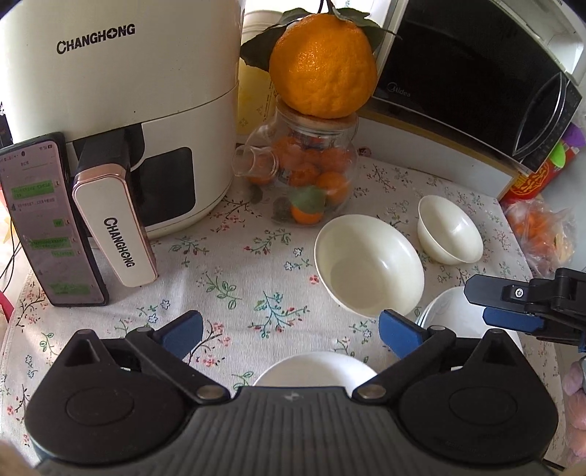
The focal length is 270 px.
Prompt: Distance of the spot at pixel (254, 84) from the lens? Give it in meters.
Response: 0.304 meters

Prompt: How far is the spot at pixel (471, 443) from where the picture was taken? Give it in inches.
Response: 1.4 inches

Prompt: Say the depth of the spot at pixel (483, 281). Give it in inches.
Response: 5.2 inches

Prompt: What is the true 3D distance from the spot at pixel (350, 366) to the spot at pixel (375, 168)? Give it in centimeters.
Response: 33.4 centimeters

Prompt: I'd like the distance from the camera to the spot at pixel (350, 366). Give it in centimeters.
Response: 18.7 centimeters

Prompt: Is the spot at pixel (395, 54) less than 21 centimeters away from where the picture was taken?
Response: Nope

